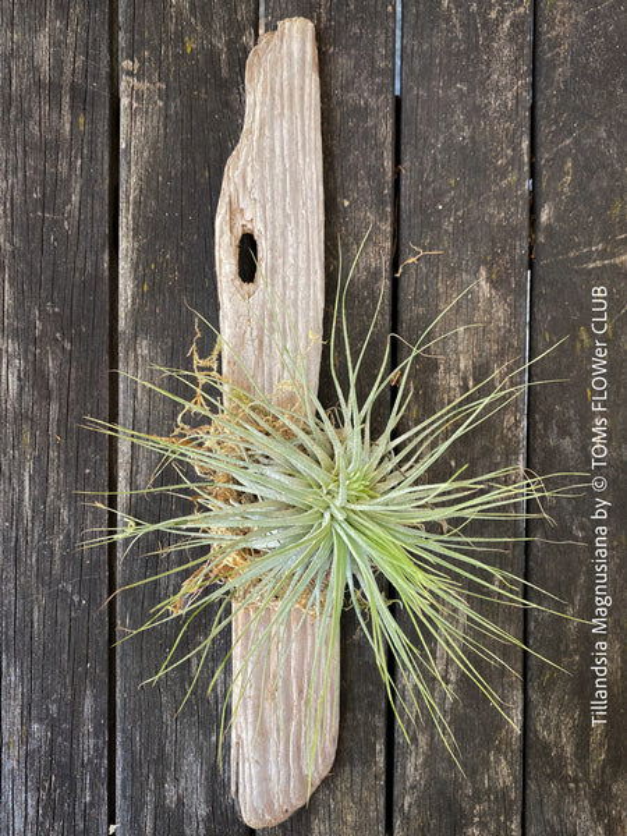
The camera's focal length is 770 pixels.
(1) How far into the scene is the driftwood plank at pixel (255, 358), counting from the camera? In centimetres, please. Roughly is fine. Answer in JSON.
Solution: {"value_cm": 35}
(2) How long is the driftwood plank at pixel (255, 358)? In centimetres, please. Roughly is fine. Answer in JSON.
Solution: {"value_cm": 36}
